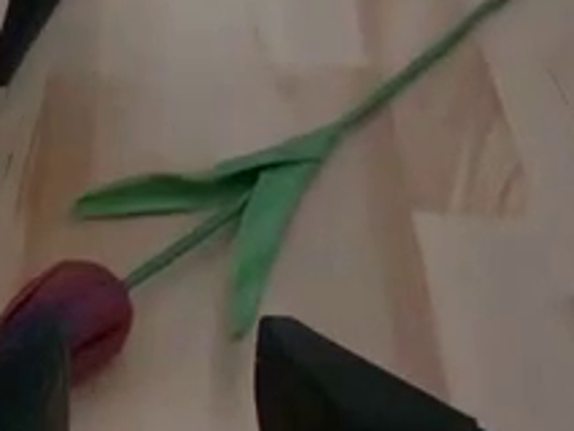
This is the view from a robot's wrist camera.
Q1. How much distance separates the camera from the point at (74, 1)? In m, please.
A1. approximately 0.388 m

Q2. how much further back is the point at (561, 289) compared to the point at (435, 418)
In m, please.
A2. approximately 0.244 m

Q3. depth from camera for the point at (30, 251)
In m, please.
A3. approximately 0.295 m

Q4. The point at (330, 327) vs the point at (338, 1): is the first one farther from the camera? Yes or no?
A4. no

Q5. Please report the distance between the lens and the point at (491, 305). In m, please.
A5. approximately 0.316 m

